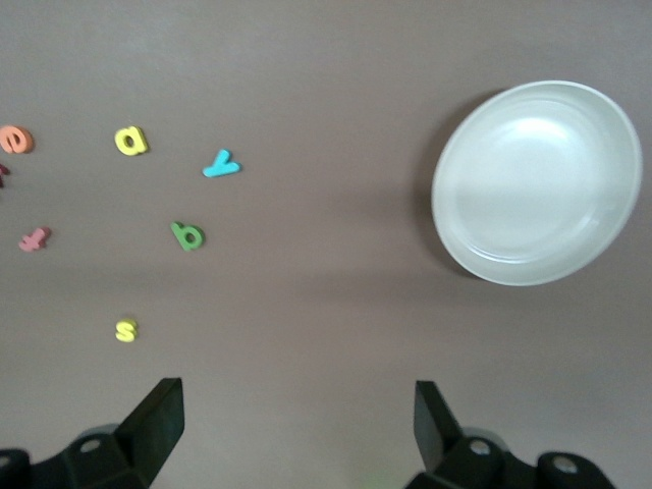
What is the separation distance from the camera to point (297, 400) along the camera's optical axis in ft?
1.597

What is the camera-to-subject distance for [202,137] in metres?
0.383

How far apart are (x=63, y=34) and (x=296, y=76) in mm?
213

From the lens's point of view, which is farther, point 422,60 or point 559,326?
point 559,326

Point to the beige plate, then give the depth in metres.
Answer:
(538, 181), 0.394 metres

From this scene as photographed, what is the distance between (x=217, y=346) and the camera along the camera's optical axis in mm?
461

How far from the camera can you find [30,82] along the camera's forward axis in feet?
1.200

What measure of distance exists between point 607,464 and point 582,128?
446 mm

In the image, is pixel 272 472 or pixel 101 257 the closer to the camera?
pixel 101 257

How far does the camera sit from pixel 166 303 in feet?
1.451

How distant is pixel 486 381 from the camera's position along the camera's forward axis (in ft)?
1.565

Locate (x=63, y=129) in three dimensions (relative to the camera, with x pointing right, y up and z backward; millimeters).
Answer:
(-258, 113, -380)

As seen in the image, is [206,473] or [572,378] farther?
[206,473]

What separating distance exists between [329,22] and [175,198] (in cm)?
22.4

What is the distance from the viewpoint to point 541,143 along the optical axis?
381 millimetres

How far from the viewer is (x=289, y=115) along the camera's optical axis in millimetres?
377

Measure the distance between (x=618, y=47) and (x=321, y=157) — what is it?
0.291 m

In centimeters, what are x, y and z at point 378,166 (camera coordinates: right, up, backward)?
(5.0, 7.9, -39.3)
